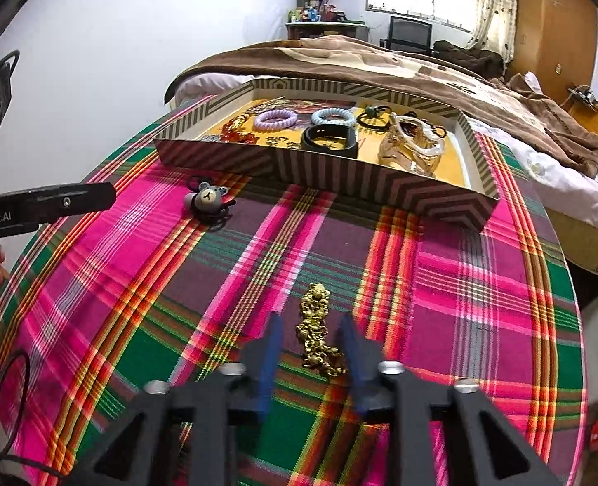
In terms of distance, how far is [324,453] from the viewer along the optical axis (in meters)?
0.084

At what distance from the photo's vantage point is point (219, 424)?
0.052 metres

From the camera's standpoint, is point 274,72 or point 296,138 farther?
point 274,72

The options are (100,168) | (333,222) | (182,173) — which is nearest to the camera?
(333,222)

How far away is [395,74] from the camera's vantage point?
717 mm

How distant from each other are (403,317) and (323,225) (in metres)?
0.082

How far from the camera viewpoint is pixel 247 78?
25.13 inches

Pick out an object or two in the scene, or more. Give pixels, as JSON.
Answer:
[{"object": "gold chain", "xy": [317, 331]}]

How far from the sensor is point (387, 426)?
0.292 ft

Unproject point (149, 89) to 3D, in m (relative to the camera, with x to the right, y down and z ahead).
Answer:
(-0.877, -0.905, 1.088)

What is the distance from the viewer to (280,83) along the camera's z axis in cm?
35.3

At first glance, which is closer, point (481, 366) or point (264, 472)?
point (264, 472)

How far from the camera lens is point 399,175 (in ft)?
0.521

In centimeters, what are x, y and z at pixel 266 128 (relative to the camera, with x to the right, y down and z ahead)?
(-3.7, -13.0, 26.7)

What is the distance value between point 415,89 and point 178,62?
142.8cm

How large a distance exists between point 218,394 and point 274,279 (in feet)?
0.288

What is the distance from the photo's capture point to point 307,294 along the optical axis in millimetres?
138

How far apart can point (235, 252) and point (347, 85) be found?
310 mm
